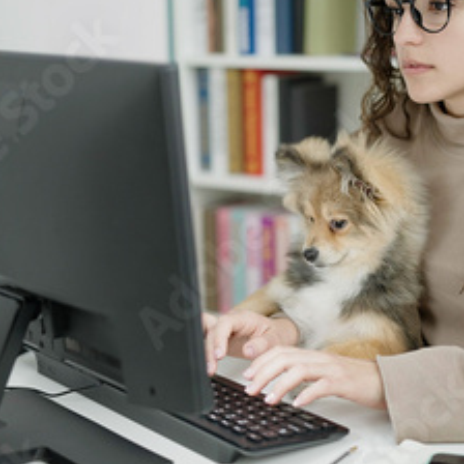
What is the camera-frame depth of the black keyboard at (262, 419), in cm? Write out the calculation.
Opposite edges: (210, 378), (347, 433)
True span parallel to the image plane ≈ 17.7 cm
Span in pixels = √((347 − 210)² + (433 − 378)²) = 148 px
Focal length ≈ 910 px
Distance = focal length × true span ÷ span in pixels = 910 × 17.7 ÷ 148 = 108.8 cm
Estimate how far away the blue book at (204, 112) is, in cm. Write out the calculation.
Opposite edges: (202, 68), (205, 170)
True span parallel to the image plane ≈ 31.2 cm
Span in pixels = √((205 − 202)² + (170 − 68)²) = 102 px
Distance = focal length × true span ÷ span in pixels = 910 × 31.2 ÷ 102 = 278.4 cm
